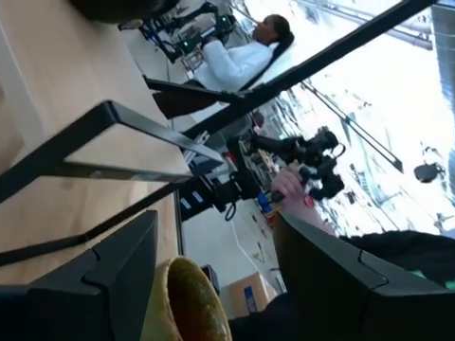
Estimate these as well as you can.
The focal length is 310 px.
**Question:** left shift needed to align gripper with the brown mug at x=186, y=317? Write 1 for yes and 0 for no.
**Answer:** 1

**Question:** Looking down the gripper's axis, how far ahead of the tips is the brown mug at x=186, y=317? Use millimeters.
**Answer:** 134

**Question:** Please tell me how far I should go up or down in the gripper's frame to center on the brown mug at x=186, y=317. Use millimeters.
**Answer:** 178 down

